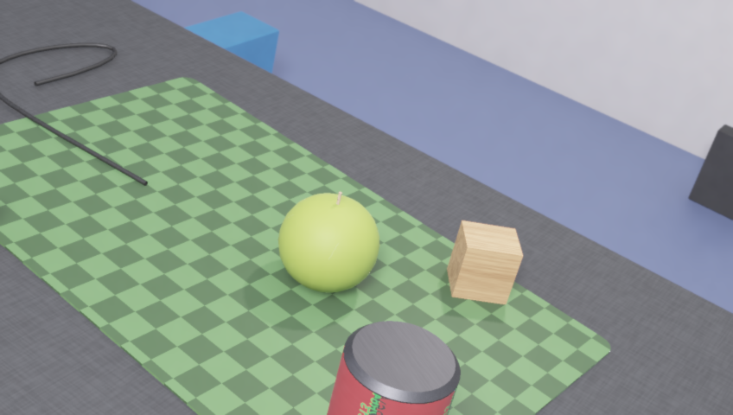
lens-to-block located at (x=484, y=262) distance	81.3 cm
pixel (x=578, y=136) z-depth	301.9 cm
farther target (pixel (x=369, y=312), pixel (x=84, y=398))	pixel (x=369, y=312)
